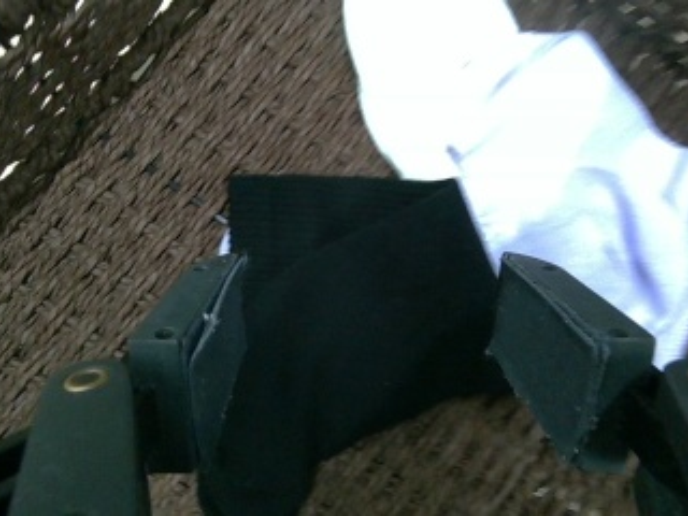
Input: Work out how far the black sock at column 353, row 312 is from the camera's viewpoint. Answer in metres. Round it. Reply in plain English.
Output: The camera sees the black sock at column 353, row 312 at a depth of 0.18 meters.
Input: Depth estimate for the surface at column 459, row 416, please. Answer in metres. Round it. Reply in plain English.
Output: In this image, the depth of the surface at column 459, row 416 is roughly 0.20 meters.
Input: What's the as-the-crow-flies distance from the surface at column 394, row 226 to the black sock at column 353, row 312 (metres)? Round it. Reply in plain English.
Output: The segment joining the surface at column 394, row 226 and the black sock at column 353, row 312 has a length of 0.04 meters.
